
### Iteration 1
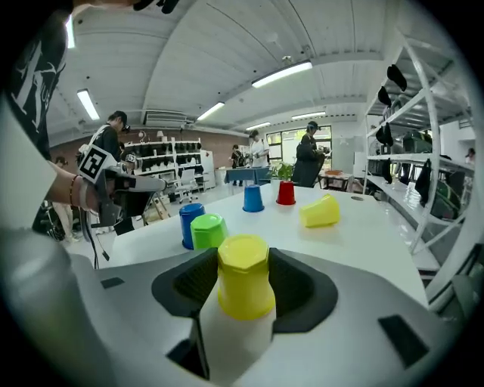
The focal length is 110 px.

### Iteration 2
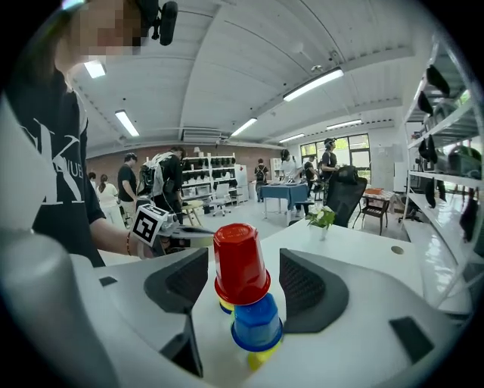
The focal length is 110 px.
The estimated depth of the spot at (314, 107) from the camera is 2.5 meters.
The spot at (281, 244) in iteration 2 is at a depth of 0.4 meters.
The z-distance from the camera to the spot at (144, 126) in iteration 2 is 2.4 meters.
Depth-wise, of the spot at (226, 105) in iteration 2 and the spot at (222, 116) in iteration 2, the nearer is the spot at (226, 105) in iteration 2.
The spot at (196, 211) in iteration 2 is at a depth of 3.6 meters.
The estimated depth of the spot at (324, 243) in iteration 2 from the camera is 0.4 meters.
